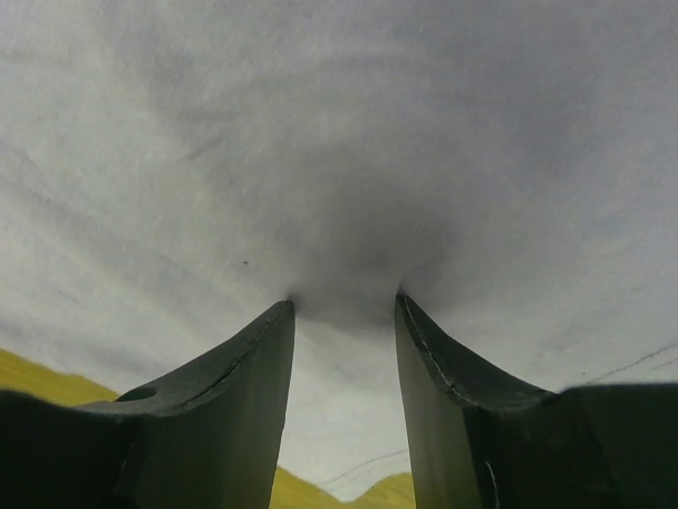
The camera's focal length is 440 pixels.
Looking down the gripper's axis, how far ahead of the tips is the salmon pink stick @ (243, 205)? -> not visible
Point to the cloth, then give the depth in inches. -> (357, 125), 4.4 in
